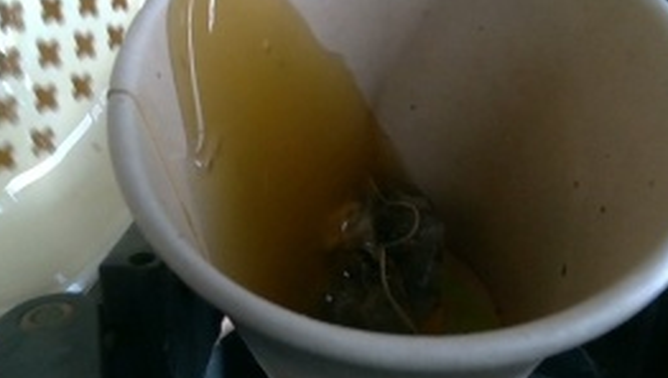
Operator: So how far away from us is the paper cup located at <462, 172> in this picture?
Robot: Approximately 12.9 cm
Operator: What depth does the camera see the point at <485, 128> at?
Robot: Approximately 11.3 cm
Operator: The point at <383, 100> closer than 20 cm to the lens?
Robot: Yes
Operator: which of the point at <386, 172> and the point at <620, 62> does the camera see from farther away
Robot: The point at <386, 172>
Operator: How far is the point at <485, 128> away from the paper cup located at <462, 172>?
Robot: Approximately 1.8 cm
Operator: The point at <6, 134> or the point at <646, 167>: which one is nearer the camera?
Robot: The point at <646, 167>
